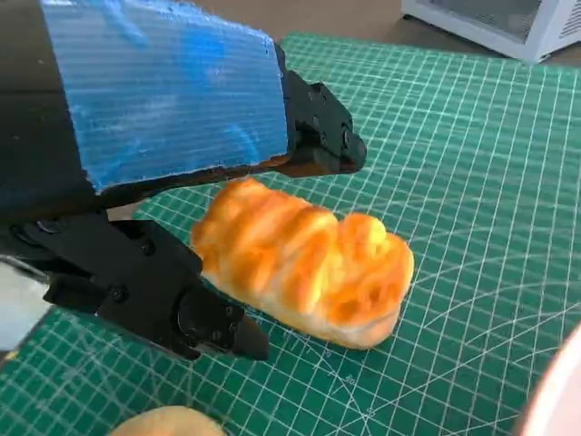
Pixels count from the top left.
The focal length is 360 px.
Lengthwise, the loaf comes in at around 4.1 inches.
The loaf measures 2.2 inches across.
